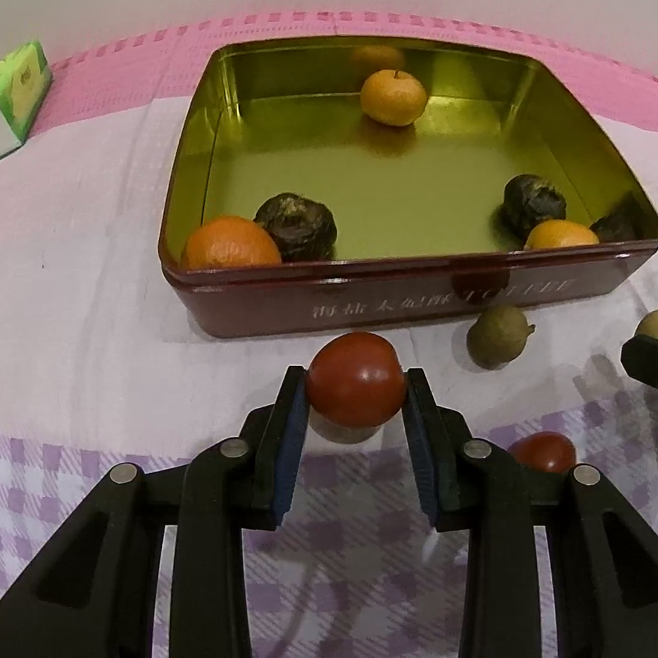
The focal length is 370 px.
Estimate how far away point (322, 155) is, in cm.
21.3
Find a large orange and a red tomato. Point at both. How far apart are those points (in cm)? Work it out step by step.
Large orange: pixel (229, 241), depth ~ 13.2 cm
Red tomato: pixel (357, 380), depth ~ 10.4 cm
Gap in the image plane ~ 6.3 cm
Depth gap = 13.2 - 10.4 = 2.8 cm
Total distance = sqrt(gap in the image plane**2 + depth gap**2) = sqrt(6.3**2 + 2.8**2) = 6.9 cm
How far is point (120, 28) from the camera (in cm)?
28.8
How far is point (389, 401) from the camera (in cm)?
10.5
